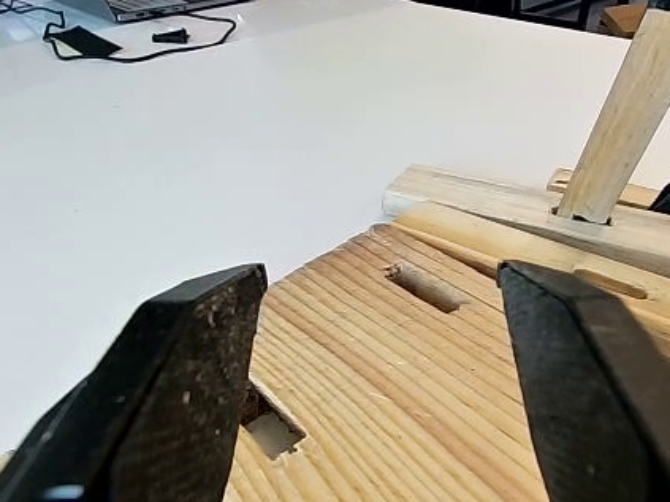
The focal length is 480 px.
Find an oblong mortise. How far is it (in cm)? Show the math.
Position in the image: (411, 277)
Edges: (391, 266), (459, 307)
Apparent size = √((459 - 391)² + (307 - 266)²) = 79 px
Physical size ≈ 3.8 cm
Distance from the camera = focal length · physical size / apparent size = 480 · 3.8 / 79 = 23.1 cm
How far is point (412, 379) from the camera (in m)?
0.177
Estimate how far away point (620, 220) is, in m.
0.264
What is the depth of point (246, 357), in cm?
9.0
